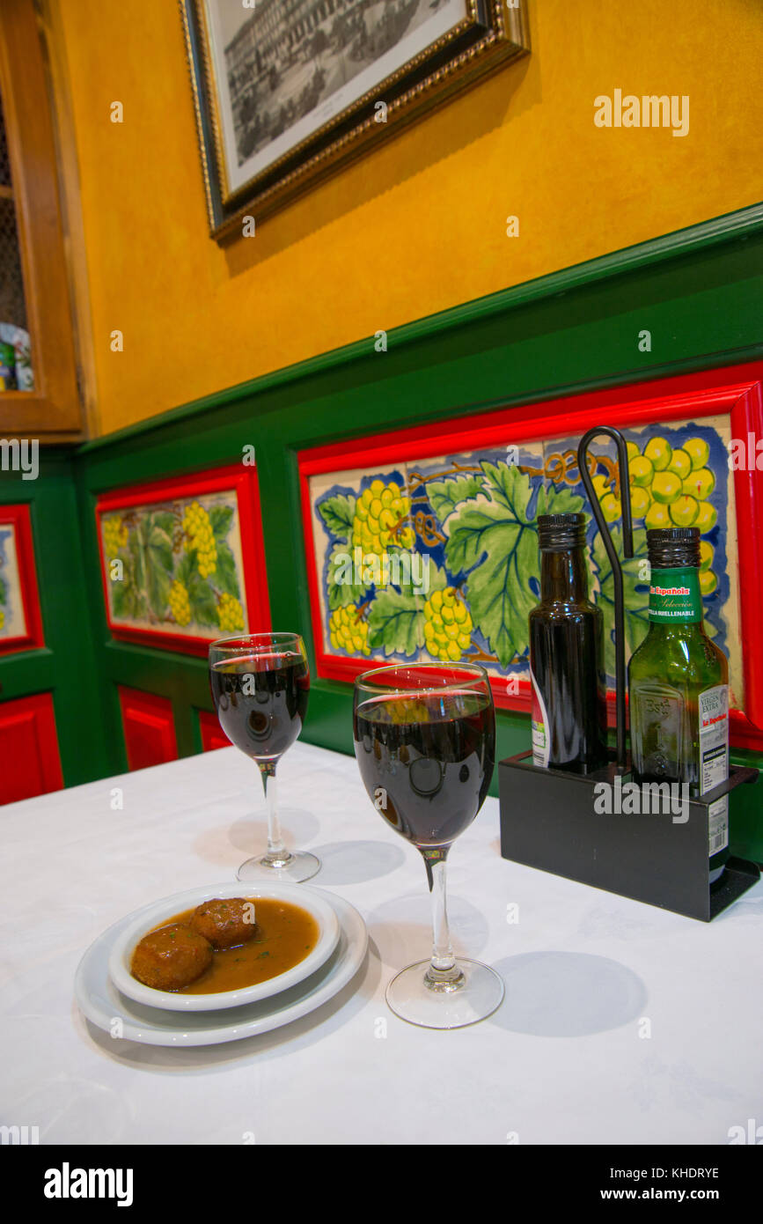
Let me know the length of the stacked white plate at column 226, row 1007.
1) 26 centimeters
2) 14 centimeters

2

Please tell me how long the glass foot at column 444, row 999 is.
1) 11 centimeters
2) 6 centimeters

2

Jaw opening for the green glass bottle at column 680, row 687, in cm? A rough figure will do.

6 centimeters

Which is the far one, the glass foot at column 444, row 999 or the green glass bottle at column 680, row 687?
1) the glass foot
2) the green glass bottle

2

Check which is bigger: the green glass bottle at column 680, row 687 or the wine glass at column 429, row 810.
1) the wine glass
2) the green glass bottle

2

